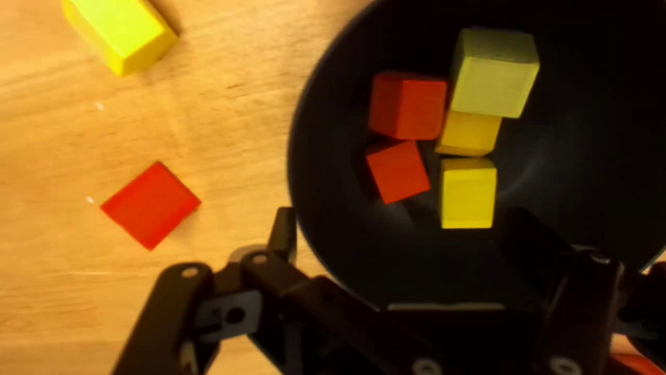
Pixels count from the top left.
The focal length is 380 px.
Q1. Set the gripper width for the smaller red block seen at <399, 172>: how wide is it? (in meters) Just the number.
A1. 0.03

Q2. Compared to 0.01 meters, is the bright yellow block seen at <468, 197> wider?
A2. yes

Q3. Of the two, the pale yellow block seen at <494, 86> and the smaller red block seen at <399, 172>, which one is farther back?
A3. smaller red block

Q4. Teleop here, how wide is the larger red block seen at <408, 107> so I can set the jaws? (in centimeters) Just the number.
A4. 4

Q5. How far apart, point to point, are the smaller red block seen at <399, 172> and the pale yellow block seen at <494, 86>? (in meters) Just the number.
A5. 0.06

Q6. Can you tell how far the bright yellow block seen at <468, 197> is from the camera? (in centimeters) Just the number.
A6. 20

